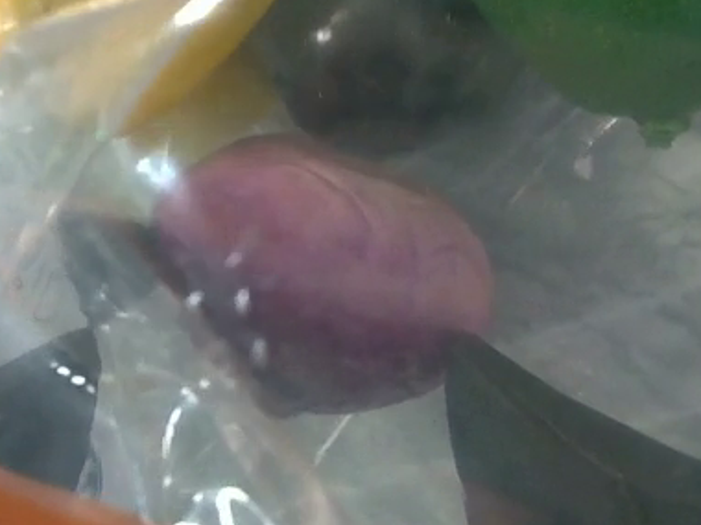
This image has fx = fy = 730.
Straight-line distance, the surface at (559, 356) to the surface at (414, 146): 7 centimeters.
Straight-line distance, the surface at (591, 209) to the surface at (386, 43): 7 centimeters.
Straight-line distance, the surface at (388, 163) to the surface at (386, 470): 10 centimeters.
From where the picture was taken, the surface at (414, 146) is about 20 centimeters away.
